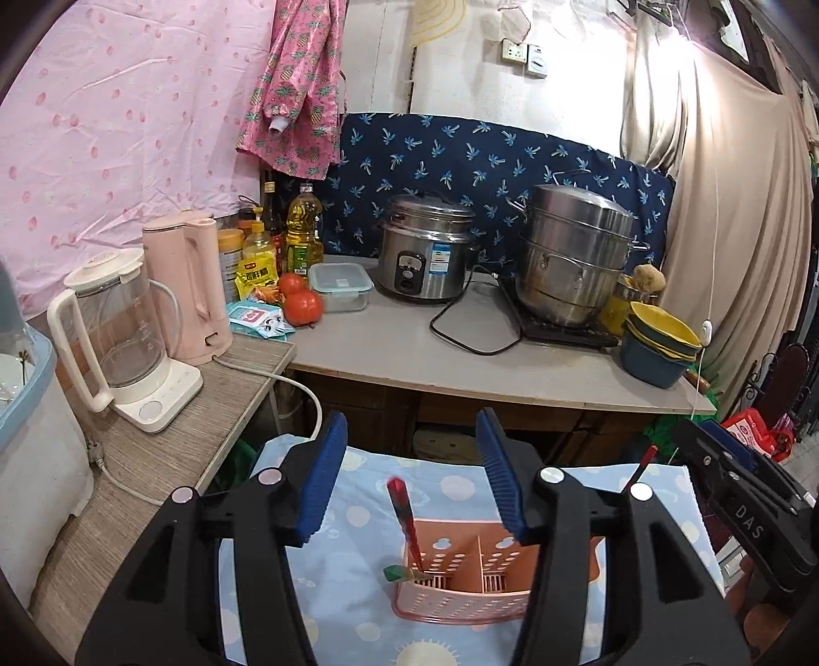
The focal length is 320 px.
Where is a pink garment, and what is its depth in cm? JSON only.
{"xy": [295, 86], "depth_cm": 60.9}
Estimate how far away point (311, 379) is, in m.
0.705
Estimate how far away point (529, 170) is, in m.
0.853
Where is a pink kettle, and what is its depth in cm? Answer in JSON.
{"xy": [186, 287], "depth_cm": 38.9}
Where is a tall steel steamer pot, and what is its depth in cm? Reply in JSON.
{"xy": [577, 252], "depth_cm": 61.4}
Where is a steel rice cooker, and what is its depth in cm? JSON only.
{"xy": [425, 248], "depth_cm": 73.3}
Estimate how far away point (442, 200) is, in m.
0.757
